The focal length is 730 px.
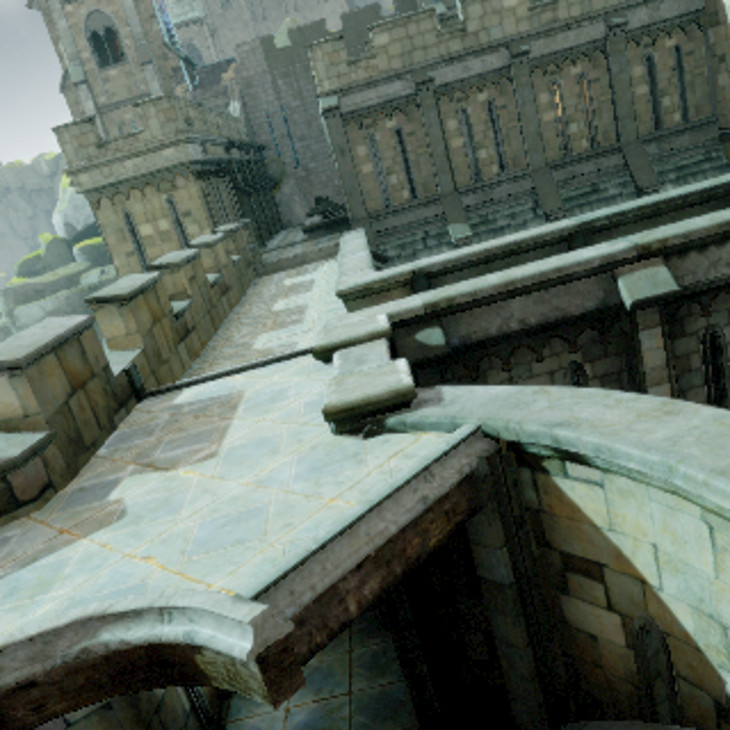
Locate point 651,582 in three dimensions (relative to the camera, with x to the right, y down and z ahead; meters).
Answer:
(2.24, 1.71, 5.56)

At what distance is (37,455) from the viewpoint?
7.71 m

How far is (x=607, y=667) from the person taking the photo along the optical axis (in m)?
6.39

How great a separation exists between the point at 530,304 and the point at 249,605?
25.5 ft

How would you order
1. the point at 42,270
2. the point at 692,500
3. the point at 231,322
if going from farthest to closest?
the point at 42,270, the point at 231,322, the point at 692,500

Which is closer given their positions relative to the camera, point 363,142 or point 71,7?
point 363,142

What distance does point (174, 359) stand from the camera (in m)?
13.2

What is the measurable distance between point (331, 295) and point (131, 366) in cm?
726

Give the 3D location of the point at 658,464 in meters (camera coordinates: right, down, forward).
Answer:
(1.96, 0.67, 4.83)

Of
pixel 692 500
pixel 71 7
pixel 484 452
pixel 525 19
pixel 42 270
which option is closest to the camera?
pixel 692 500

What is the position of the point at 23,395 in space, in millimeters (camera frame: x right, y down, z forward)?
(-3677, 354, 7920)

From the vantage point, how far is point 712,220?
36.0 ft

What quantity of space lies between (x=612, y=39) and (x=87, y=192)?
18.0 metres

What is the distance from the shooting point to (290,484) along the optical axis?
639 centimetres

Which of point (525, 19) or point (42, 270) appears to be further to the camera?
point (42, 270)

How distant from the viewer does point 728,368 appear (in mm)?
11731

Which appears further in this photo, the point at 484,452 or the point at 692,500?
the point at 484,452

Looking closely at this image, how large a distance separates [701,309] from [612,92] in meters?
16.4

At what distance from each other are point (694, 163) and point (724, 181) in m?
13.0

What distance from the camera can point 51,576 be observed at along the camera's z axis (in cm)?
593

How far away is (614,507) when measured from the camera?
18.5ft

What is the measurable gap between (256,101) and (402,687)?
41.3m

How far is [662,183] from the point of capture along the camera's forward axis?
24462 mm
